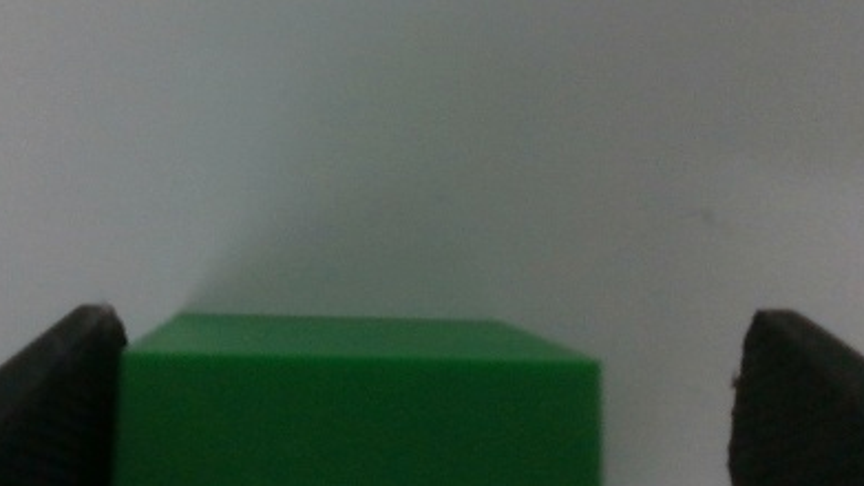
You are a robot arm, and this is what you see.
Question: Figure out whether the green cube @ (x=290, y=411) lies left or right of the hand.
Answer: left

